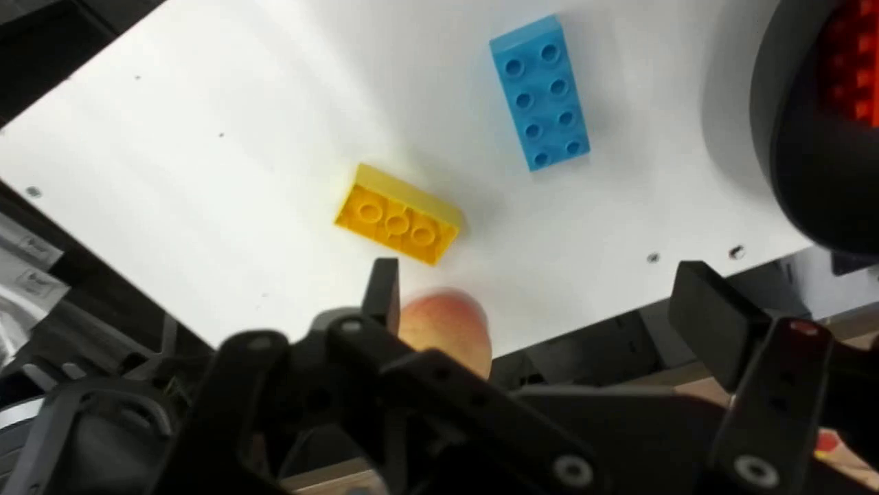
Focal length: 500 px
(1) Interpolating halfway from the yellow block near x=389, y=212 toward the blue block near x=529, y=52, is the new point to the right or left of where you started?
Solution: right
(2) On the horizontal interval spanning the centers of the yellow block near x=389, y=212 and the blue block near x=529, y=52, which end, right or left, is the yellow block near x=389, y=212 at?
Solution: left
